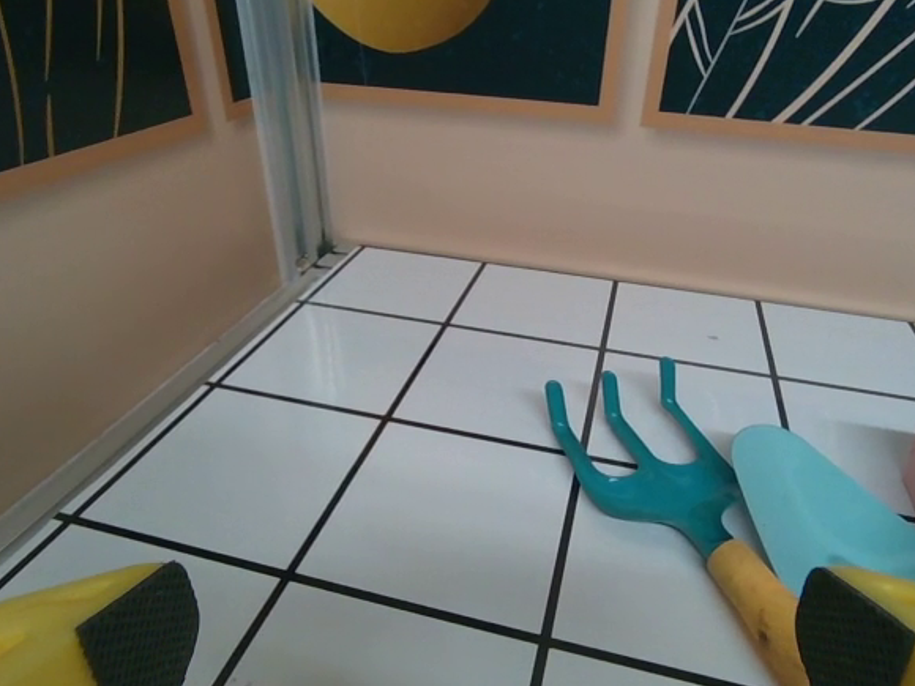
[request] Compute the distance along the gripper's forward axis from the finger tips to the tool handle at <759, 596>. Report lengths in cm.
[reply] about 9.2 cm
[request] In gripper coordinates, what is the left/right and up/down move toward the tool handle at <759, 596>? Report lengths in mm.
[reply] 94 mm to the right, 97 mm down
